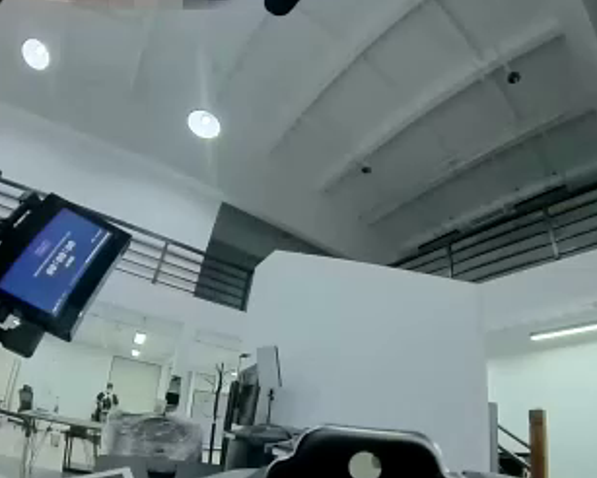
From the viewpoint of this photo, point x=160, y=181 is 573.9 centimetres away.
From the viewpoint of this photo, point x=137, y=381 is 466.4 centimetres away.
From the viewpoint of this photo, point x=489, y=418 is 115.3 centimetres away.
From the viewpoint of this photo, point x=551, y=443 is 215.1 centimetres away.
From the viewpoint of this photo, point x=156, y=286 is 488.5 centimetres away.
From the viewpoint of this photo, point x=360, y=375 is 199.4 centimetres away.
